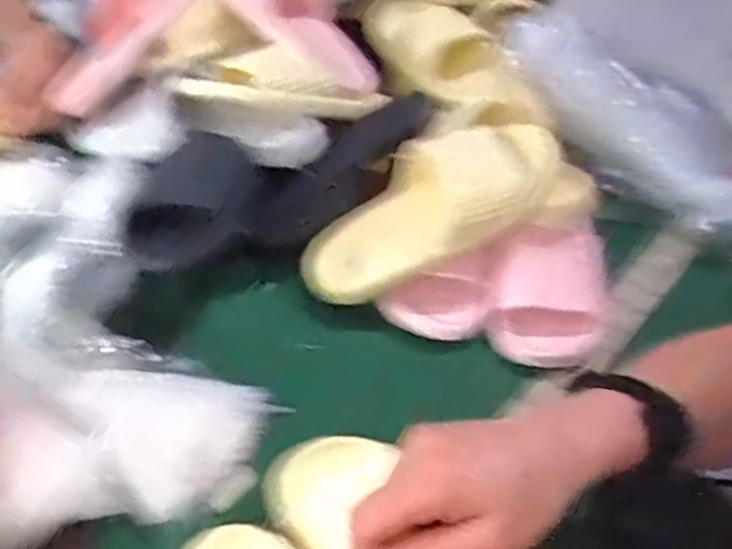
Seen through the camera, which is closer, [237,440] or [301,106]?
[237,440]

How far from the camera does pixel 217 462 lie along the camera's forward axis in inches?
20.15

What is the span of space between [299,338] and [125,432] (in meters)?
0.181

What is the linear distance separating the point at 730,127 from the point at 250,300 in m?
0.606

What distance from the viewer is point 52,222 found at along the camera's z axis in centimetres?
62.6

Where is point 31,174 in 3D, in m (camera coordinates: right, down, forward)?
(-0.333, -0.100, 0.665)

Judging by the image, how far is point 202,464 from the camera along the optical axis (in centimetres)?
50.9

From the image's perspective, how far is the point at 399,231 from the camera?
0.617 m

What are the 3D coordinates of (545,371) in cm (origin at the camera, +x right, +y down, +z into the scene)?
(15.8, 8.5, 58.7)

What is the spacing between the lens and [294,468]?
1.671 ft

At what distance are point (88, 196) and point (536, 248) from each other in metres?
0.419

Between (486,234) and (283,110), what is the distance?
0.239 meters

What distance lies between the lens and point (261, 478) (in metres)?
0.517

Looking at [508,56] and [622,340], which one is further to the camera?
[508,56]

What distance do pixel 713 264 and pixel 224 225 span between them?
48.2 centimetres

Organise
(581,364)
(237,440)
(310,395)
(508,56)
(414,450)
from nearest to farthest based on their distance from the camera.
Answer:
(414,450)
(237,440)
(581,364)
(310,395)
(508,56)

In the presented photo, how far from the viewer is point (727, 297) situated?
0.669m

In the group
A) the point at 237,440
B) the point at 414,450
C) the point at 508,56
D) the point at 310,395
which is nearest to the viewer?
the point at 414,450

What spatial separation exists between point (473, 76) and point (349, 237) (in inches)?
11.49

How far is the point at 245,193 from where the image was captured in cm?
67.9

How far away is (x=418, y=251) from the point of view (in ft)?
2.031

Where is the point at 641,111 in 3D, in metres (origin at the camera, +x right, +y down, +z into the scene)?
(0.306, -0.182, 0.744)

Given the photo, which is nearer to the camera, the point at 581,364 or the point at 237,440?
the point at 237,440
